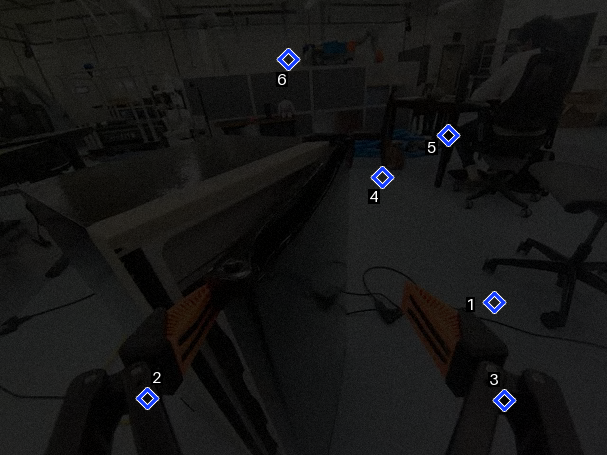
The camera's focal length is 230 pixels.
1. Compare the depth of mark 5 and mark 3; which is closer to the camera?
mark 3
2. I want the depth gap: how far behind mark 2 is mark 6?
6.33 m
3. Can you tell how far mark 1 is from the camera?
1.09 m
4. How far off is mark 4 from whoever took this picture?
2.66 m
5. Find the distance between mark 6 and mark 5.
6.33 m
